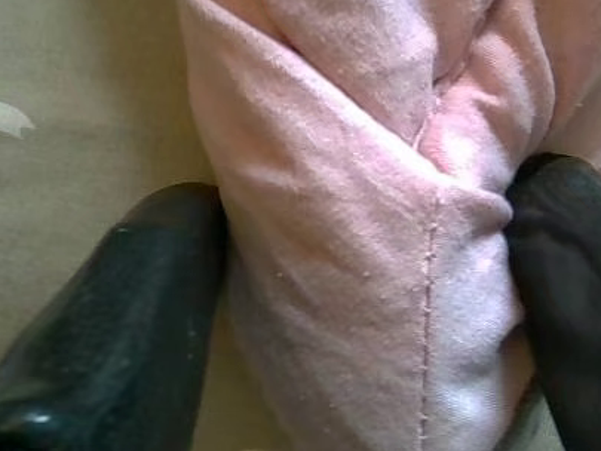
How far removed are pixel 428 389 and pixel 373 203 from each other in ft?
0.082

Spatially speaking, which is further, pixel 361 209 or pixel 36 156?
pixel 36 156

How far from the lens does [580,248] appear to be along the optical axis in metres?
0.072

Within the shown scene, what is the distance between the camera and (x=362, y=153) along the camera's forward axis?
0.072m

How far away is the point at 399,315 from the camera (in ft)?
0.241

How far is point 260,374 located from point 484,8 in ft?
0.207

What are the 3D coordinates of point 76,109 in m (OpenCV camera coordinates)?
(-0.038, -0.020, 0.102)

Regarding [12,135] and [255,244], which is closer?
[255,244]

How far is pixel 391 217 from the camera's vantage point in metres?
0.072

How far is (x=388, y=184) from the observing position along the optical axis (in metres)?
0.072

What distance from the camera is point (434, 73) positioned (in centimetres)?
7.9

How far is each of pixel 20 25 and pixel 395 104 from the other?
0.070 meters

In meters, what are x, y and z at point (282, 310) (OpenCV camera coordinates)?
(-0.002, 0.012, 0.082)

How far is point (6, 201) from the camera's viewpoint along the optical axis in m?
0.108

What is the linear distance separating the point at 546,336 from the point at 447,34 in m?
0.042

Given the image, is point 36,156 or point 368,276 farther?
point 36,156

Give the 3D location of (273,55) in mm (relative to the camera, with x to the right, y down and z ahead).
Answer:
(-3, -20, 70)

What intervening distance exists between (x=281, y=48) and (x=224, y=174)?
0.068ft

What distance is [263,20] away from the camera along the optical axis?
7.1cm

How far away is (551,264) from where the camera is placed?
2.99 inches

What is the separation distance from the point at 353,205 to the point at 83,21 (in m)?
0.061
